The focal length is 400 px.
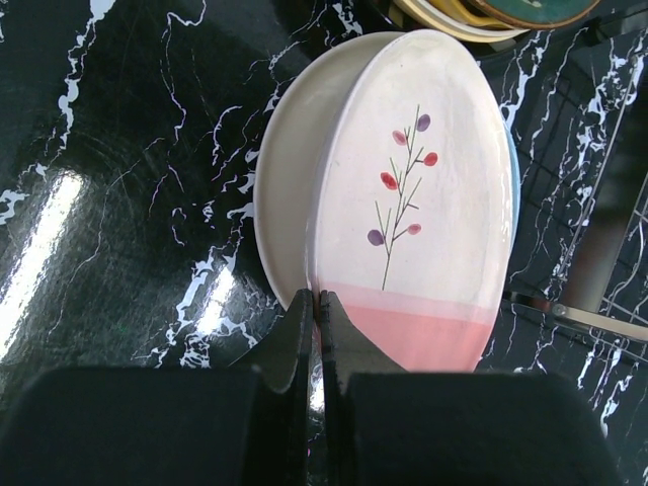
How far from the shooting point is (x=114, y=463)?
0.096 feet

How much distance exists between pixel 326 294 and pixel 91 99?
176 mm

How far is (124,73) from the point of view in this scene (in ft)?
0.709

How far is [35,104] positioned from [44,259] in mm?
81

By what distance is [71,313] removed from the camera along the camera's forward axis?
0.726 feet

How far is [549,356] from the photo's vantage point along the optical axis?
1.299 feet

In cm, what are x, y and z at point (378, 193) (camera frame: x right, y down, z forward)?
(2.4, -2.4, 17.9)

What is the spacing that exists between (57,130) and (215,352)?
157mm

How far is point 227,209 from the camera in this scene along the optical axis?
249 mm

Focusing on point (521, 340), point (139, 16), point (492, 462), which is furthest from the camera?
point (521, 340)

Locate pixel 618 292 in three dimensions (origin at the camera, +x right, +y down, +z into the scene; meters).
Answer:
(0.322, 0.050, 0.429)

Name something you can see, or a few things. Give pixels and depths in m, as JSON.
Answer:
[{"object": "plate", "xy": [415, 203], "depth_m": 0.196}]

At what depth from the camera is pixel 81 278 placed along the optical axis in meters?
0.221

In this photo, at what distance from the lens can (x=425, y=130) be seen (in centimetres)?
19.2

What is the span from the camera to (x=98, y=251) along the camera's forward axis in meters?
0.223

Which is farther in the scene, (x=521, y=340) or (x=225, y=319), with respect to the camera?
(x=521, y=340)

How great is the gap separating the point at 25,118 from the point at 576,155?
0.431m

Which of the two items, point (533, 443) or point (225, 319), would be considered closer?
point (533, 443)
